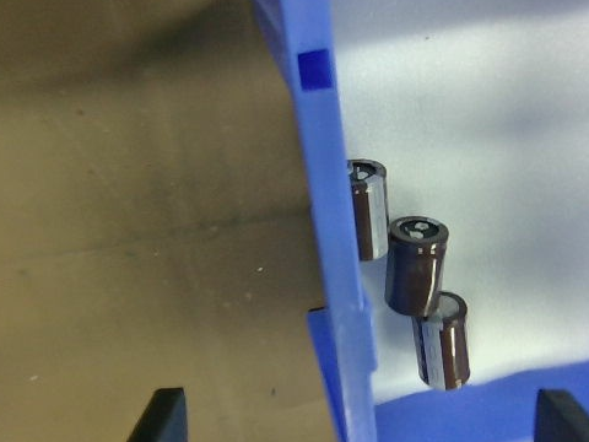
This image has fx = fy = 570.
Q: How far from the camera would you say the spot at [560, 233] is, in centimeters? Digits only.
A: 34.3
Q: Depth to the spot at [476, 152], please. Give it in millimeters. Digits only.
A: 309
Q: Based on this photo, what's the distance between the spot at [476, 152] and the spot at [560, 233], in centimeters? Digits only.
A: 8.4
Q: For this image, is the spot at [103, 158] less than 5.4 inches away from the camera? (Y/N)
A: N
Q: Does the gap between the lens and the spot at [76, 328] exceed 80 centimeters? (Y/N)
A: N
